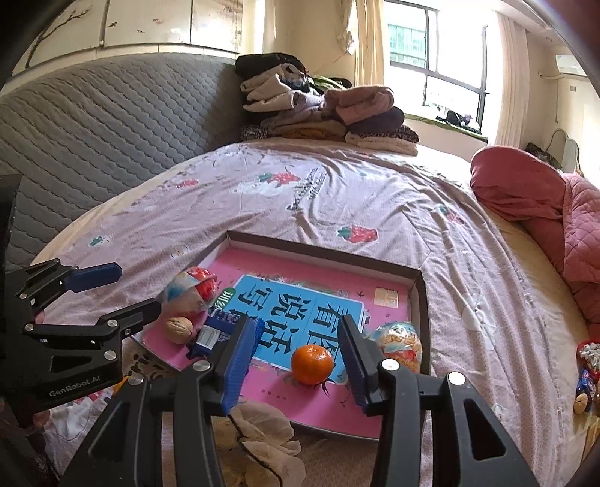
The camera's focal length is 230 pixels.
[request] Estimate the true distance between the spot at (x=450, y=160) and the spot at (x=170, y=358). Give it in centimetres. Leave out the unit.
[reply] 148.8
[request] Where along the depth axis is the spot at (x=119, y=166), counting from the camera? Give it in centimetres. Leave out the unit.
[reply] 57.0
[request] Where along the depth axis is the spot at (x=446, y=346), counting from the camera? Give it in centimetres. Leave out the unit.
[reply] 21.8
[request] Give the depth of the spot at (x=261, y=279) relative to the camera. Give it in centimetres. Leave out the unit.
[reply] 30.9
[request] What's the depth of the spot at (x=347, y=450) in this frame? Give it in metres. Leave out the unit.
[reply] 0.142
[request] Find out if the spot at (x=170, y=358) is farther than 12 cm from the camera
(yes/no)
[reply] Yes.
